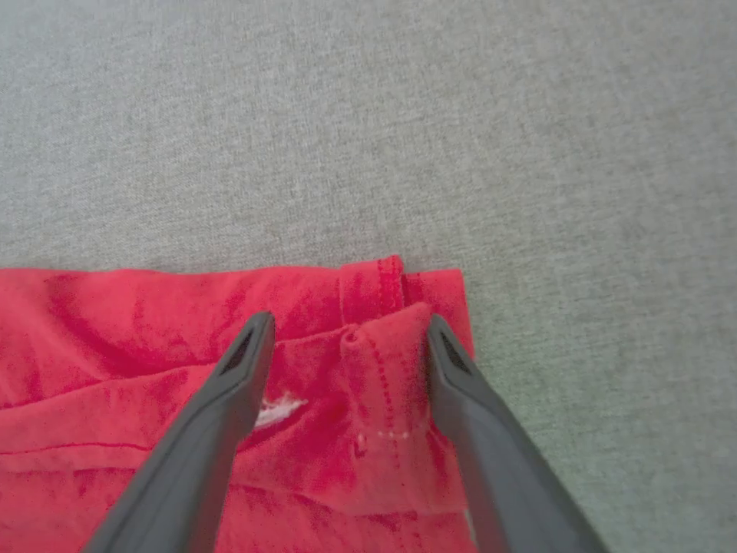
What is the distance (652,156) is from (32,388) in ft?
0.722

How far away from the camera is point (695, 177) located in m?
0.120

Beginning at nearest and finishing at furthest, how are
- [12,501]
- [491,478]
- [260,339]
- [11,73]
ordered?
[491,478], [260,339], [12,501], [11,73]

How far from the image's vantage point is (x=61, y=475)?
0.120 metres

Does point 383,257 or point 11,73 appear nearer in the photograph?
point 383,257

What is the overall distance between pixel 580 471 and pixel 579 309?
4.7cm

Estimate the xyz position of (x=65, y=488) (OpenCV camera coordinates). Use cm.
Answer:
(-10.2, 7.2, 11.9)

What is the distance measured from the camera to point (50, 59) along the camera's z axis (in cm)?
17.8

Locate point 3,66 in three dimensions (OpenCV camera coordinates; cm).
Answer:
(-19.9, -11.5, 18.6)

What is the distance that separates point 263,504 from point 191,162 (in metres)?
0.125

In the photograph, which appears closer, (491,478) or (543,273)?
(491,478)

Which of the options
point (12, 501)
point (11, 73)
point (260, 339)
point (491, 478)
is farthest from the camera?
point (11, 73)

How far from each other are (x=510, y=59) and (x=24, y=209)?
0.208 m

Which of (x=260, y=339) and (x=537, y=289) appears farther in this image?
(x=537, y=289)

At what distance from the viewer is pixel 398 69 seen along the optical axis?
0.464 ft

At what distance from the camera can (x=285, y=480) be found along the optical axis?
0.357 feet

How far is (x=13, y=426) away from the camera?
11.6cm

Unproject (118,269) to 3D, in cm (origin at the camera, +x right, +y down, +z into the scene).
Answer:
(-9.1, -0.2, 13.2)

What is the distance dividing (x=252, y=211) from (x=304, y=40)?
2.99 inches

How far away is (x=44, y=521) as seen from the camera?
0.387 feet

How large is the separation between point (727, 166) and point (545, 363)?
8.5 cm

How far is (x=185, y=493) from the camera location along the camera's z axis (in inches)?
2.30

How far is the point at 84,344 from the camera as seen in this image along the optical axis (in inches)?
4.75
